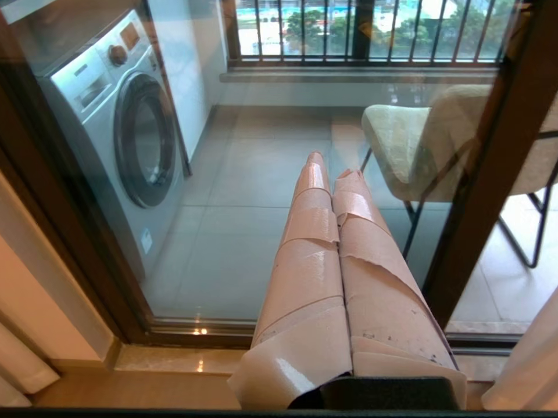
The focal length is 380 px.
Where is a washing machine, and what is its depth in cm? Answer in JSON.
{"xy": [107, 83], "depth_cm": 72.1}
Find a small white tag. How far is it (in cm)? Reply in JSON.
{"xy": [146, 240], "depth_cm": 104.0}
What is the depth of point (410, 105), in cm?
72.6
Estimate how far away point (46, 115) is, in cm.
73.9
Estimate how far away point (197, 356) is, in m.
1.31
